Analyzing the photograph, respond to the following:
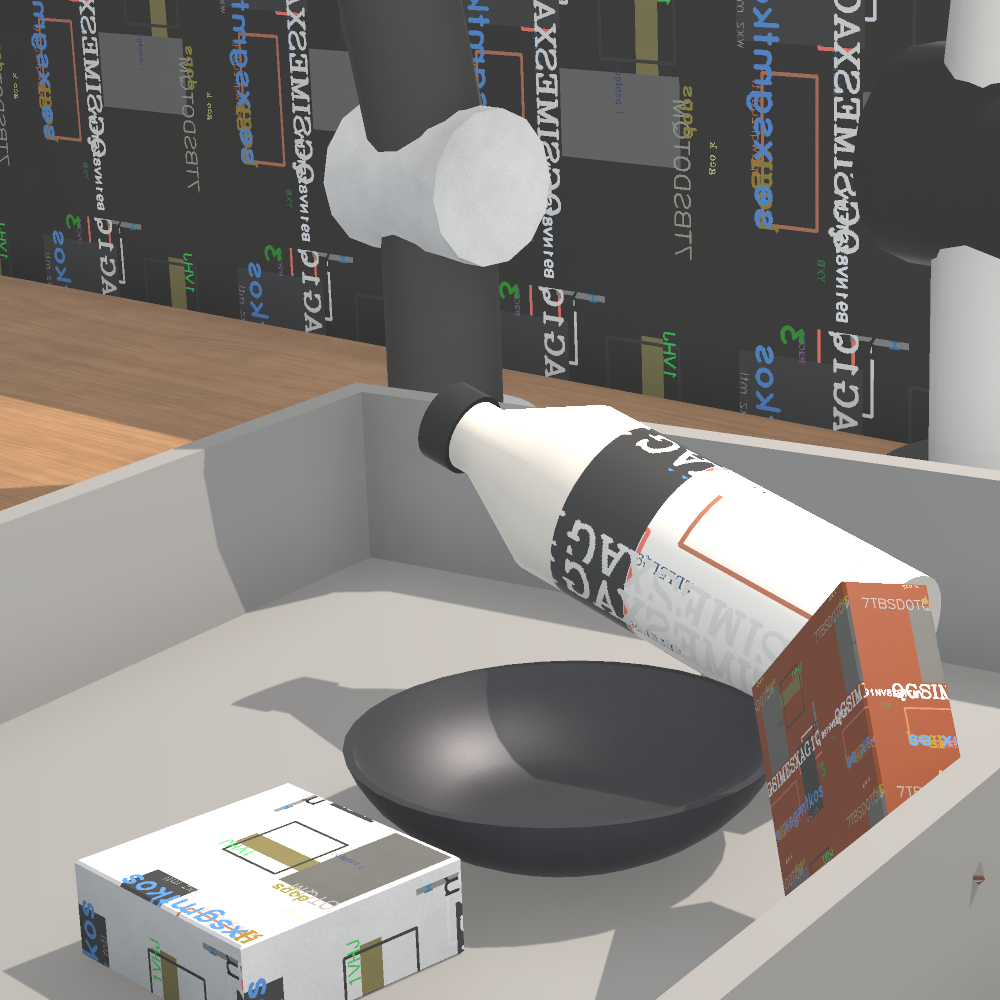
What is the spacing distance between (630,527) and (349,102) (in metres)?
0.657

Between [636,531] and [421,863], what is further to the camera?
[636,531]

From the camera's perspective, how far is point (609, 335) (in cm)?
133.6

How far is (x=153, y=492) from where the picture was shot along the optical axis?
37.44 inches

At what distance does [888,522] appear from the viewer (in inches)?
36.38

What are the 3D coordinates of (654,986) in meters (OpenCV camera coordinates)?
(0.042, 0.133, 0.695)

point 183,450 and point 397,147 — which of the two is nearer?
point 183,450

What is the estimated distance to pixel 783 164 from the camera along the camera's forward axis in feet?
4.042

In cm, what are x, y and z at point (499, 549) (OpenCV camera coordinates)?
(0.0, 2.0, 103.0)

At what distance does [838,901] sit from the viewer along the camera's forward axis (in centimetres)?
57.8

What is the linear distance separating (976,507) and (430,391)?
315 mm

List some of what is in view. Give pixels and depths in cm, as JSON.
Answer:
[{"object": "bottle", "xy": [652, 530], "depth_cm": 82.4}]

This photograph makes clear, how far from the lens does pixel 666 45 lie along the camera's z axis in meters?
1.264

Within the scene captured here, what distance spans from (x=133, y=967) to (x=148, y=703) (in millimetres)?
219

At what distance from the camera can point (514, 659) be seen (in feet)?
3.101

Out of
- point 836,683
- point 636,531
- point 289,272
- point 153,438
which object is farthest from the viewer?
point 289,272

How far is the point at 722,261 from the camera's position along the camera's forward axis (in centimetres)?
127.2

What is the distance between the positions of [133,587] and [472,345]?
0.247m
